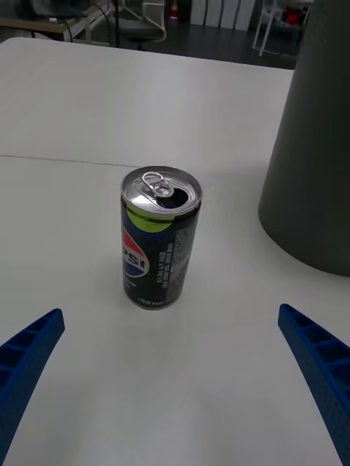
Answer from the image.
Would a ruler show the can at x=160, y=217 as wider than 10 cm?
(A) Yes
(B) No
B
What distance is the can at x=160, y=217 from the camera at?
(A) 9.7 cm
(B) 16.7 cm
B
